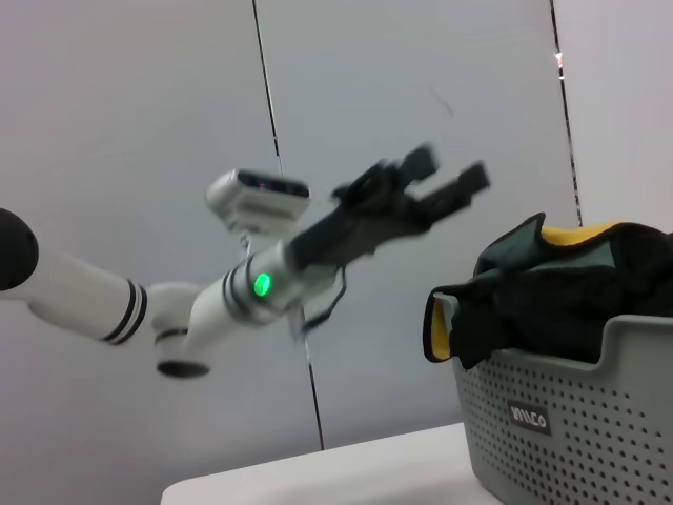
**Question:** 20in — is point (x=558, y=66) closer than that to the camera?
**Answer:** No.

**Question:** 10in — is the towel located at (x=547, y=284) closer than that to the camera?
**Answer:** No.

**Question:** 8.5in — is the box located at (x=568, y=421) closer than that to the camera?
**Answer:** No.

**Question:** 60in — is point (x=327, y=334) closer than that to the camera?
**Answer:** Yes.

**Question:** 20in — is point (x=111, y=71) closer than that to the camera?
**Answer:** No.

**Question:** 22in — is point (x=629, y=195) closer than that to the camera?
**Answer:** No.

